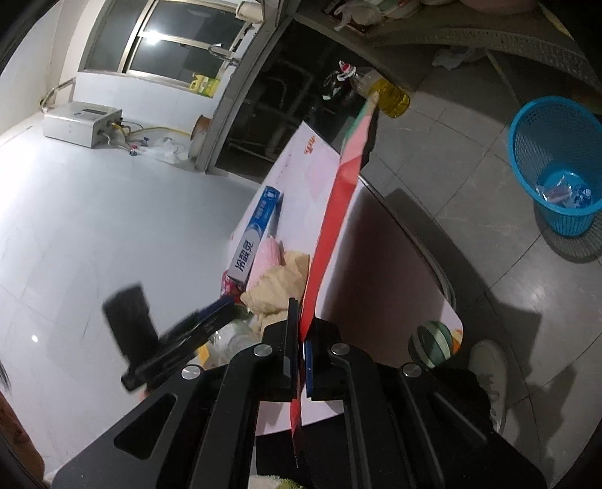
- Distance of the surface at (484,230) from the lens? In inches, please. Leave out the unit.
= 18.3
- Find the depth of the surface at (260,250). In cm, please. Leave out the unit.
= 37.5
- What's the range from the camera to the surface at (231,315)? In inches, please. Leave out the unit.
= 10.1
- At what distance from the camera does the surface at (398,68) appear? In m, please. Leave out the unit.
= 0.726
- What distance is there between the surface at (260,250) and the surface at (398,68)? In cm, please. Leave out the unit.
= 101.7
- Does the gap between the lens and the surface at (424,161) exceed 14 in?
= yep
